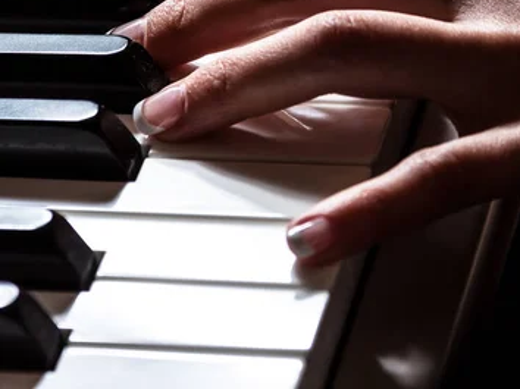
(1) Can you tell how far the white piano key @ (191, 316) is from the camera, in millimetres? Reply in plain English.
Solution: The depth is 426 millimeters.
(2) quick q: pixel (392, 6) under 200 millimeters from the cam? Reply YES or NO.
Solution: NO.
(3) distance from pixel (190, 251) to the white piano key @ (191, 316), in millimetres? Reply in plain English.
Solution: It's about 16 millimeters.
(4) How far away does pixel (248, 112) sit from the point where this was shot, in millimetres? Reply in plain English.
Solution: Somewhere near 461 millimeters.
